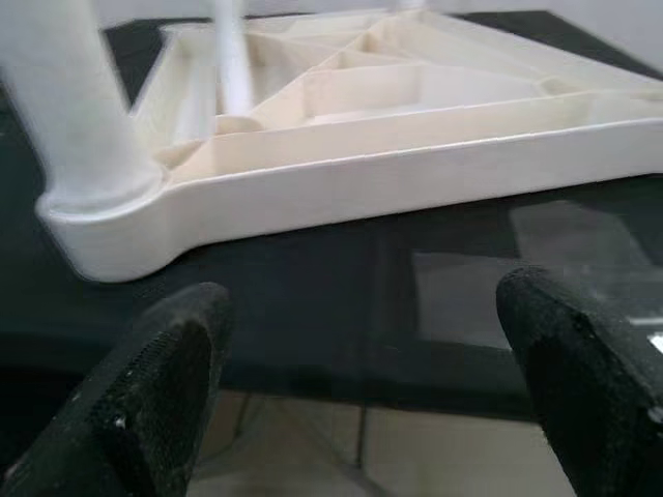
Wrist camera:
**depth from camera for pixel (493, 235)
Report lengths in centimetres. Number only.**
21.6

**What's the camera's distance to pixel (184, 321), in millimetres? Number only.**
73

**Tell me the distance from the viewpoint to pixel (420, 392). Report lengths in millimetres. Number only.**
156

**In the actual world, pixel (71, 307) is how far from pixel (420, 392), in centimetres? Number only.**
15.0

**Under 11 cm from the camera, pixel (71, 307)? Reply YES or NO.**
NO

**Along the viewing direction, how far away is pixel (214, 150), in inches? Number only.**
8.7

